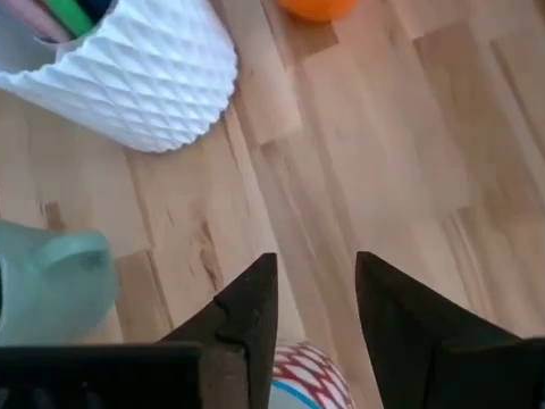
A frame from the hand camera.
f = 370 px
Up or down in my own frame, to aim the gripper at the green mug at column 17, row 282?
Down
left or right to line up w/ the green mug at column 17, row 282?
Left
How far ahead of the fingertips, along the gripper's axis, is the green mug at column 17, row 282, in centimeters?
6.5 centimeters
